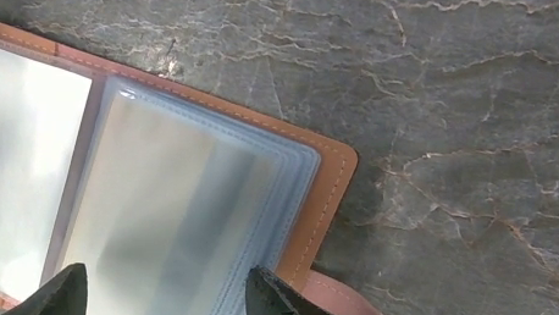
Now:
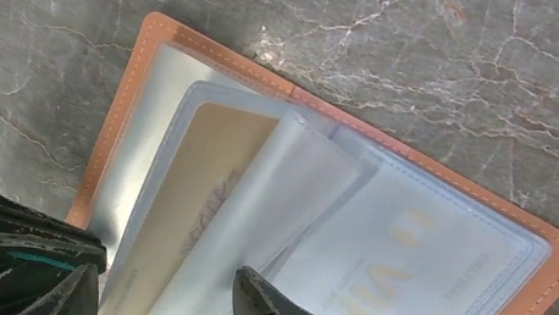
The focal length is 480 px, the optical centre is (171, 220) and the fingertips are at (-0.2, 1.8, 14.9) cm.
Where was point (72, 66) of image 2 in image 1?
out of view
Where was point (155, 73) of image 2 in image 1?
out of view
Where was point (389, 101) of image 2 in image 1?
[153, 43]
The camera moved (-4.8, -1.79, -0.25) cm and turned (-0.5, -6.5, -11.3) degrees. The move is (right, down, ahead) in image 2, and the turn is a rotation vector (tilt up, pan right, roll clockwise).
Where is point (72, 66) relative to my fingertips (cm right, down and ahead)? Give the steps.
Match in image 1: out of view, so can't triangulate
Depth ~ 20.0 cm
Right of the camera = (x - centre x) * depth / focal length = (72 - 171) * 20.0 / 480 = -4.1 cm
Down from the camera = (y - centre y) * depth / focal length = (66 - 220) * 20.0 / 480 = -6.4 cm
Offset = (right, down, depth) - fingertips = (-4.1, -6.4, 20.0) - (-0.2, 1.8, 14.9) = (-3.9, -8.2, 5.1) cm
Would closing now pinch that exact spot? no
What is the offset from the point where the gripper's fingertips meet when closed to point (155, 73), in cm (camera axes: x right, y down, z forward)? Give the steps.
Match in image 1: out of view, so can't triangulate
Depth ~ 17.1 cm
Right of the camera = (x - centre x) * depth / focal length = (155 - 171) * 17.1 / 480 = -0.6 cm
Down from the camera = (y - centre y) * depth / focal length = (73 - 220) * 17.1 / 480 = -5.2 cm
Offset = (right, down, depth) - fingertips = (-0.6, -5.2, 17.1) - (-0.2, 1.8, 14.9) = (-0.4, -7.0, 2.2) cm
Would closing now pinch that exact spot? no
